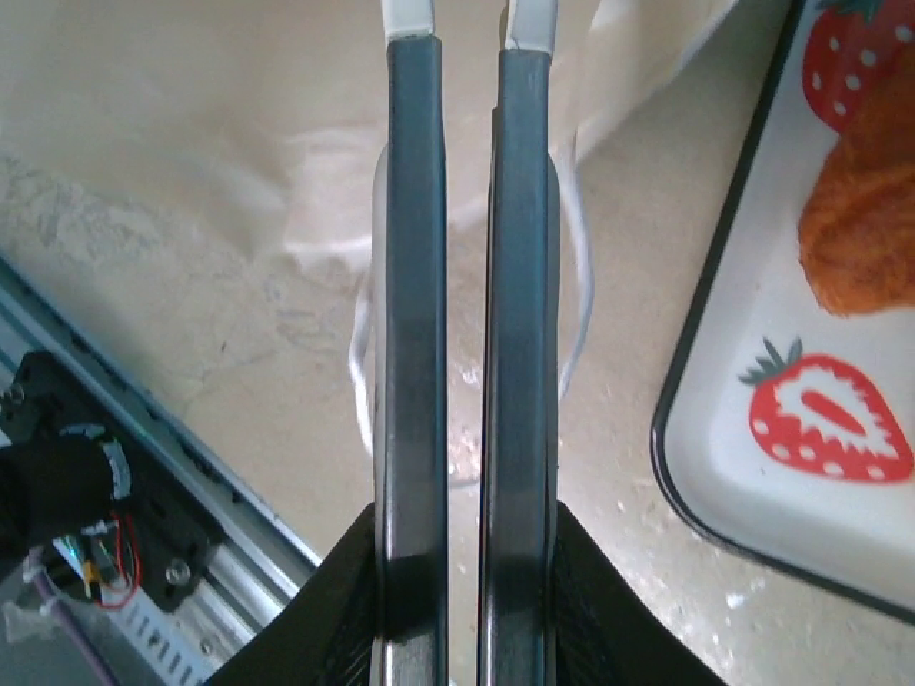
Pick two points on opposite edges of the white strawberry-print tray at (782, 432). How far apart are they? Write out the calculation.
Actual span ≈ 20.9 cm
Edge pixels: (783, 33), (783, 569)
Span in the image = 569 - 33 = 536 px
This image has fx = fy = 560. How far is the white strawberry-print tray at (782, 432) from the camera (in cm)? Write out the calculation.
Distance = focal length · actual span / span in the image = 560 · 20.9 / 536 = 21.8 cm
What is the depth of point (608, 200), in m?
0.25
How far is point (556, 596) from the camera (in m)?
0.07
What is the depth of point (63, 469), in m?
0.32
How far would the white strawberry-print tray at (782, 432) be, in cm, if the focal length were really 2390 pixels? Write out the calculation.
Distance = focal length · actual span / span in the image = 2390 · 20.9 / 536 = 93.2 cm
